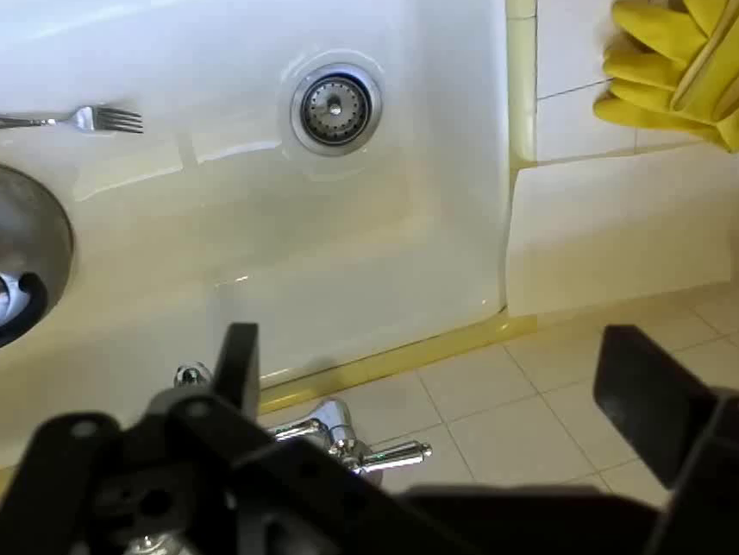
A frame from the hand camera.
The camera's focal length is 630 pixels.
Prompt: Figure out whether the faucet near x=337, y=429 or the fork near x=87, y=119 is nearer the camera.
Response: Of the two, the fork near x=87, y=119 and the faucet near x=337, y=429, the one nearest the camera is the faucet.

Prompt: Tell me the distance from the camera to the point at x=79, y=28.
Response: The point at x=79, y=28 has a depth from the camera of 62.2 cm.

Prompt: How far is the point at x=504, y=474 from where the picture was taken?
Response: From the viewpoint of this photo, the point at x=504, y=474 is 63.5 cm away.

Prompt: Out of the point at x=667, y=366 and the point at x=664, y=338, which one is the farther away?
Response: When the point at x=667, y=366 and the point at x=664, y=338 are compared by camera distance, the farther is the point at x=664, y=338.

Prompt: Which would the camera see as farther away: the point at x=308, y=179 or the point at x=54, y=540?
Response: Measured from the camera, the farther of the point at x=308, y=179 and the point at x=54, y=540 is the point at x=308, y=179.

